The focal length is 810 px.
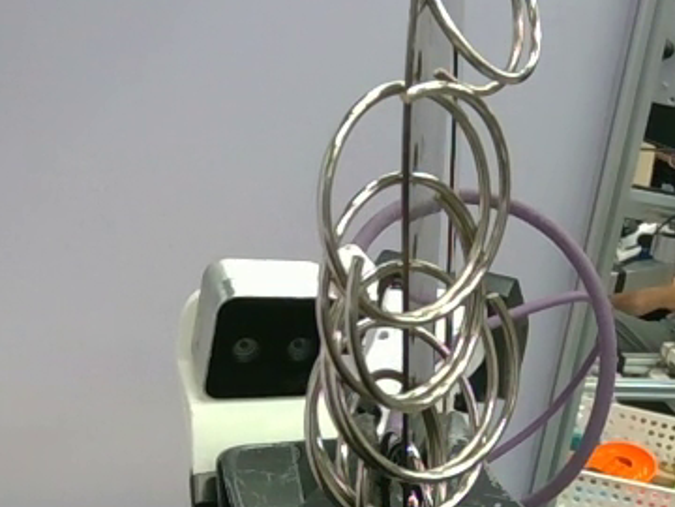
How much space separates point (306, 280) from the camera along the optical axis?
0.884ft

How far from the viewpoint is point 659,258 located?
1057 millimetres

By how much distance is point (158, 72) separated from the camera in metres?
0.739

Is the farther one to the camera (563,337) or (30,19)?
(563,337)

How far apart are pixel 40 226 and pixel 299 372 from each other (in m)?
0.562

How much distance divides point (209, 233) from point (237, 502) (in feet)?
1.872

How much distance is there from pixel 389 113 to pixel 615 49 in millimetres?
230

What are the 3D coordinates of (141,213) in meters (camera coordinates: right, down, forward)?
(-0.179, -0.035, 0.774)

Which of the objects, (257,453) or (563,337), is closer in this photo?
(257,453)

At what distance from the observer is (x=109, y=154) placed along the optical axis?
755 millimetres

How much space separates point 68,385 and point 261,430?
0.608 meters

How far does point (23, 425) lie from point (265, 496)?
0.664 meters

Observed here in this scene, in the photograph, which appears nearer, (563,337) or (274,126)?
(274,126)

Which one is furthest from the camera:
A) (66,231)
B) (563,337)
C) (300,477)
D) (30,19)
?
(563,337)

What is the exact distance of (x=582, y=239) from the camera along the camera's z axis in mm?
835

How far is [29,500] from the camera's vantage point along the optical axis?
846mm

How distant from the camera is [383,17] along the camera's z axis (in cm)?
74.4

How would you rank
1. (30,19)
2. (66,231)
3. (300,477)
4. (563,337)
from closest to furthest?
(300,477) < (30,19) < (66,231) < (563,337)

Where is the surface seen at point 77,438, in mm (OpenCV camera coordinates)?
(-261, 188, 832)

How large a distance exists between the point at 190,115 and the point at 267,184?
92 millimetres

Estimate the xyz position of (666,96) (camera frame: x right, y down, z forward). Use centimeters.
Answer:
(37.2, -17.7, 90.0)

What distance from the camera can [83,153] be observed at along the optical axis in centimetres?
75.2

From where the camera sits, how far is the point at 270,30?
0.738 meters
